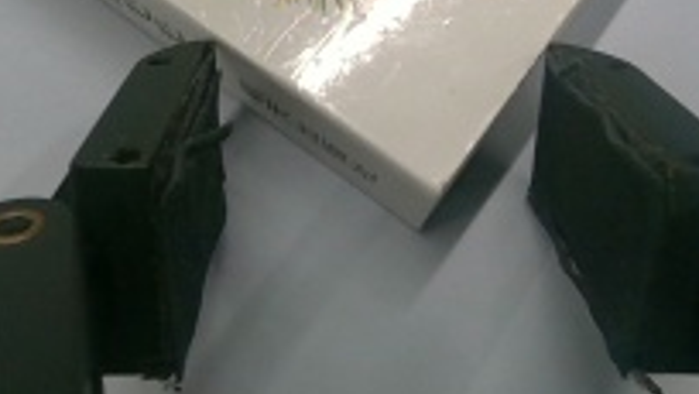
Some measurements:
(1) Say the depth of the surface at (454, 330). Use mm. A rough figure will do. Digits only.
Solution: 106
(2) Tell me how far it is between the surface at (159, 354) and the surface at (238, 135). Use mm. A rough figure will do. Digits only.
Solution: 43
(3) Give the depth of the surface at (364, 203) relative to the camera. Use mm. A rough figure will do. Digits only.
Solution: 111
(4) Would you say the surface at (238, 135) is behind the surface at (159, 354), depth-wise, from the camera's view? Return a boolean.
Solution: True
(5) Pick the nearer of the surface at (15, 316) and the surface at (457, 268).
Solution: surface at (15, 316)
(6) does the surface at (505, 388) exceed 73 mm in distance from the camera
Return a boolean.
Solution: True
